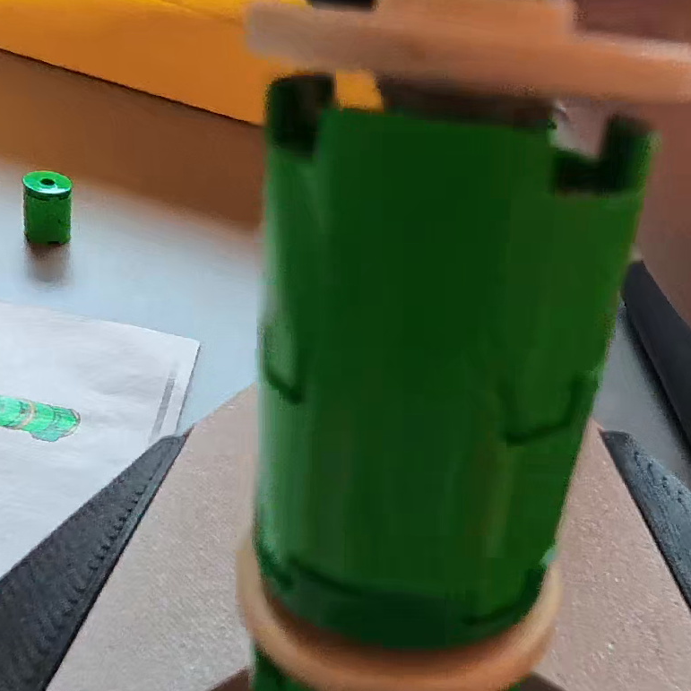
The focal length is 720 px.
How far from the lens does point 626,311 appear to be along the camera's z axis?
332 mm

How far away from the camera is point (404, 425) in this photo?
3.8 cm

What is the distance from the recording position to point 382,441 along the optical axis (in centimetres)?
3.9

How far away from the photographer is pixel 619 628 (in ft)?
0.22

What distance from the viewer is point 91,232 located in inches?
11.57

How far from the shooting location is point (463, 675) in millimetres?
41

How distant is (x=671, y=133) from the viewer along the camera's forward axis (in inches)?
7.23

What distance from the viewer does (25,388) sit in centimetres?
22.4

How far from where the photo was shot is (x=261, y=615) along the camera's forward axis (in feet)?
0.15

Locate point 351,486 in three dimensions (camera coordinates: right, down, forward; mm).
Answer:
(1, 8, 40)
